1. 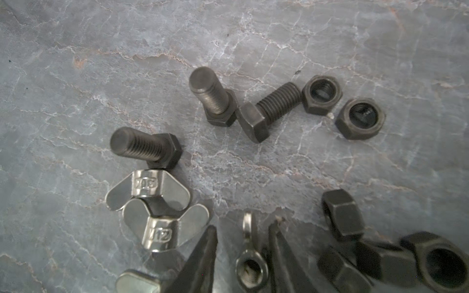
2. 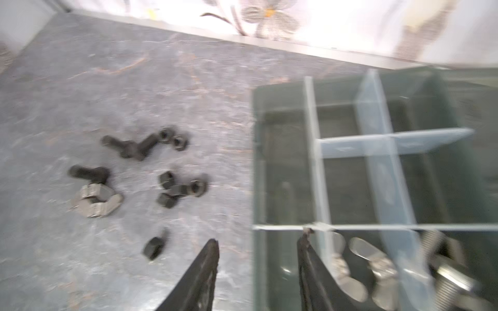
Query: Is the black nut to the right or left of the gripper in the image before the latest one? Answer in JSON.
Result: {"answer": "right"}
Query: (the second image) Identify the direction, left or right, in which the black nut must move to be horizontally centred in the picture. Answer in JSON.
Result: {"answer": "right"}
